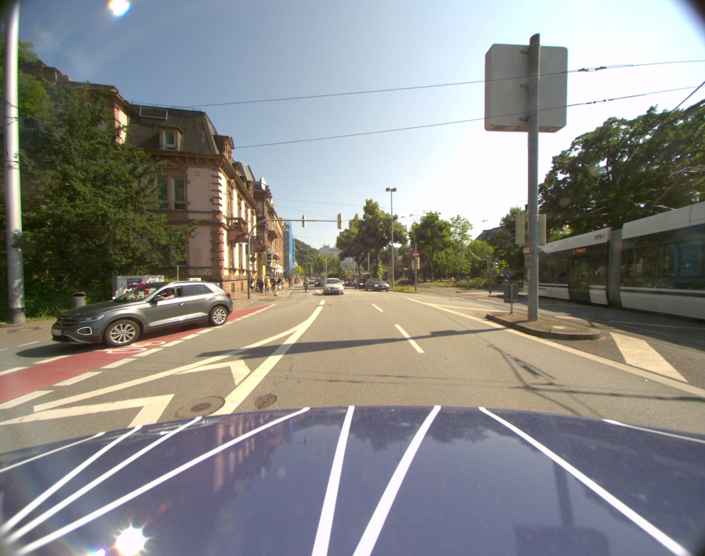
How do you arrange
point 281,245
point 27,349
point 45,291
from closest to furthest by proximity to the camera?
1. point 27,349
2. point 45,291
3. point 281,245

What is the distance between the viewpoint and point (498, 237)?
59445 mm

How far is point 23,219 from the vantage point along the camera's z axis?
9.64 m

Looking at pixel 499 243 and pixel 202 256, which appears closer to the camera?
pixel 202 256

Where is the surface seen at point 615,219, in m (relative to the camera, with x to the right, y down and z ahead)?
(29.48, -6.52, 28.56)

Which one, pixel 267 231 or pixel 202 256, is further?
pixel 267 231

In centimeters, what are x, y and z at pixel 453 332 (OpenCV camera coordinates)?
(315, 171, 794)

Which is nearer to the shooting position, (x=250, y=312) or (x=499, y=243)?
(x=250, y=312)

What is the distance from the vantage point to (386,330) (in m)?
8.30

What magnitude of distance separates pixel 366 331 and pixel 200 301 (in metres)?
5.25

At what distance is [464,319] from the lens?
10297 mm

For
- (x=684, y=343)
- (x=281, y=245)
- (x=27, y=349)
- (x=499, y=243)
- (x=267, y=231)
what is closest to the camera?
(x=684, y=343)

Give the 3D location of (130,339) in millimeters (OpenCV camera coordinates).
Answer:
(-5428, 1512, 6210)

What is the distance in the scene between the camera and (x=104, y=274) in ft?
43.2

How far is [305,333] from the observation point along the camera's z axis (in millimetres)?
7706

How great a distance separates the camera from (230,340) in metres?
7.19

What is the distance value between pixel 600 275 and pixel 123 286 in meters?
22.3

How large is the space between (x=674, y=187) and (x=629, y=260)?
26579mm

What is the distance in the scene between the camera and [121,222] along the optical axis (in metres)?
9.82

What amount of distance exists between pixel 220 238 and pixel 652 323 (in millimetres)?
22483

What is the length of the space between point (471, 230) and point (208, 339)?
3011 inches

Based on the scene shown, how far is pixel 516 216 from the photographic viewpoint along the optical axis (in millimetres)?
58580

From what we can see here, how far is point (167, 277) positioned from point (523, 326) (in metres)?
20.5
